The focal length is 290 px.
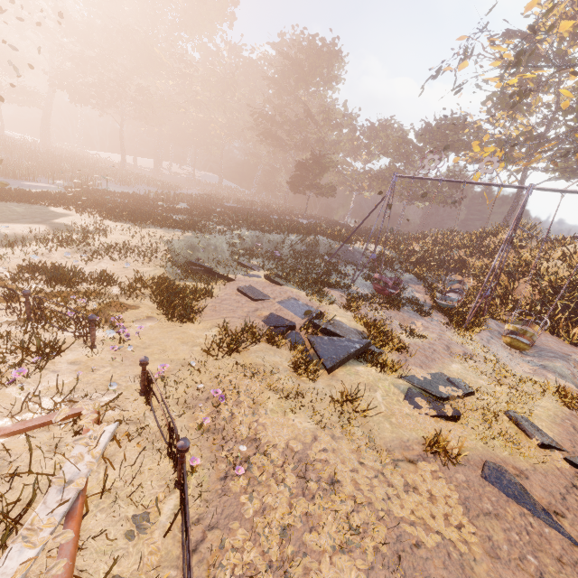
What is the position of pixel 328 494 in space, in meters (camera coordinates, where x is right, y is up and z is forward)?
(0.55, -2.86, 4.02)

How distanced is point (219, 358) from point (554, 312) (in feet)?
53.2

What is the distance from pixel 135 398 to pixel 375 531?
417 centimetres

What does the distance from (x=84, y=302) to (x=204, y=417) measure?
5203 millimetres

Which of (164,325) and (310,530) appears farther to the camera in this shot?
(164,325)

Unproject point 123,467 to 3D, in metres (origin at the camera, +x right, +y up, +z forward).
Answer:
(-2.24, -2.42, 3.91)

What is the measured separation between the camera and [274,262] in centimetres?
1778

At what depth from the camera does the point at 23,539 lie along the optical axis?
2439 millimetres

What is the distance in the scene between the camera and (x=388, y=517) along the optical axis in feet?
13.0

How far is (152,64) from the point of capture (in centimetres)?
4491

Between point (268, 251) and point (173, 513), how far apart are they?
1796 centimetres

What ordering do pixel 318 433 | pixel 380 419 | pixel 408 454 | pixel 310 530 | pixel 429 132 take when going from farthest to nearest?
pixel 429 132
pixel 380 419
pixel 408 454
pixel 318 433
pixel 310 530

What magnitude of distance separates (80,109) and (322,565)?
103 metres

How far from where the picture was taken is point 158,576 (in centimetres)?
293

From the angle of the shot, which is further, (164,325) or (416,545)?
(164,325)

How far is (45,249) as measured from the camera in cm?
1077

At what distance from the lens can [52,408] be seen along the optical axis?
15.1ft

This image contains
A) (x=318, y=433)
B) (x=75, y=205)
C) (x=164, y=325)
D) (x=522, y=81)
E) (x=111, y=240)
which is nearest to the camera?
(x=318, y=433)

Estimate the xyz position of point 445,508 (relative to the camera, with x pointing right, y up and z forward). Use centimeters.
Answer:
(241, -339, 445)

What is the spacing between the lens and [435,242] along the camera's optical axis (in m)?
29.4

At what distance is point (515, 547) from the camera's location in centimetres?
418

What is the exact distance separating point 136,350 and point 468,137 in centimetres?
5179
